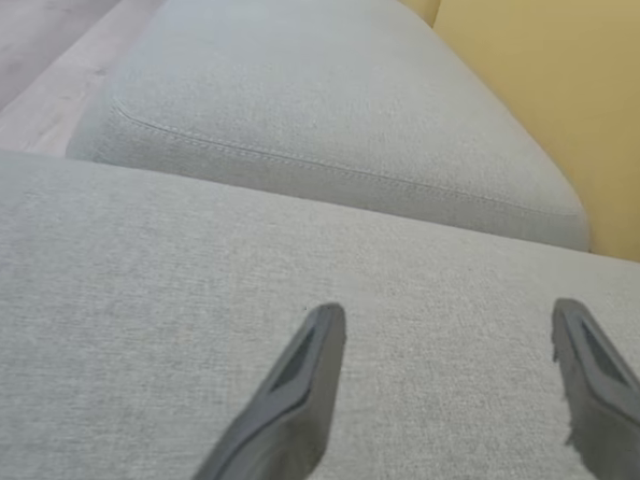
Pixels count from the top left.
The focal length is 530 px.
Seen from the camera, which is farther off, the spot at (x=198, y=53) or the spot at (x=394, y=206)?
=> the spot at (x=198, y=53)
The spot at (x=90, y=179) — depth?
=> about 13 inches
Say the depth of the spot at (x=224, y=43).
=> about 25 inches
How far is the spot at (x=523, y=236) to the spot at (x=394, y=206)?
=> about 6 inches
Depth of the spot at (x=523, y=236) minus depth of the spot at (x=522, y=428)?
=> about 14 inches
